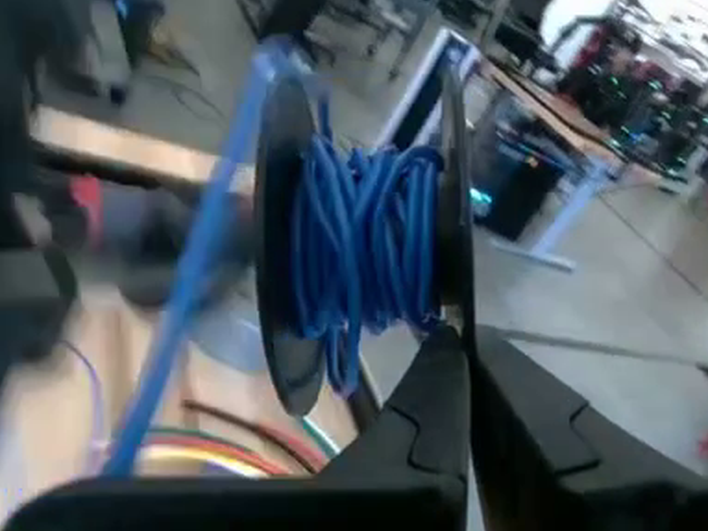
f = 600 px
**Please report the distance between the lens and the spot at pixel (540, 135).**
338.4 centimeters

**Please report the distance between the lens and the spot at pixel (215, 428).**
47.1 centimeters

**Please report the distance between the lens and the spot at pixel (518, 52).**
382.7 centimeters

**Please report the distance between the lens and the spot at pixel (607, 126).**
337.2 centimeters

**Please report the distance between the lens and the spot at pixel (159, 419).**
45.4 centimeters

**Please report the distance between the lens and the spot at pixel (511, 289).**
301.8 centimeters

